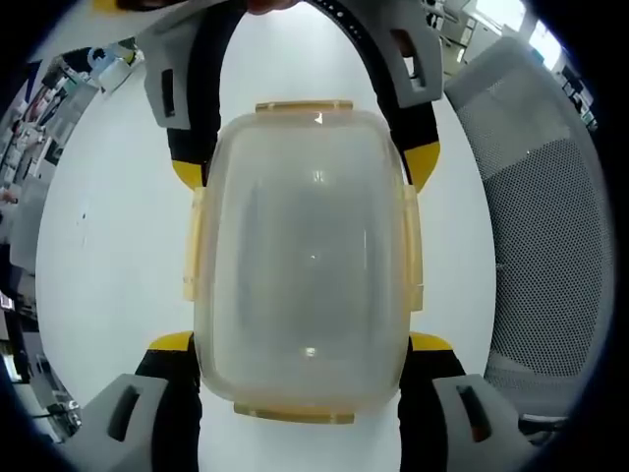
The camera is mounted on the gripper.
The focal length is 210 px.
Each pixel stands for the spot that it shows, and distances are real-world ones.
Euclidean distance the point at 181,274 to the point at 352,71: 31.7 centimeters.
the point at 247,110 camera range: 20.4 centimeters.
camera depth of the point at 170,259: 17.3 centimeters.
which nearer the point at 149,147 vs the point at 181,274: The point at 181,274.
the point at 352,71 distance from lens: 21.1 centimeters.
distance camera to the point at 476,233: 15.7 centimeters.
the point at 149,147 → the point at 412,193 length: 31.8 centimeters.
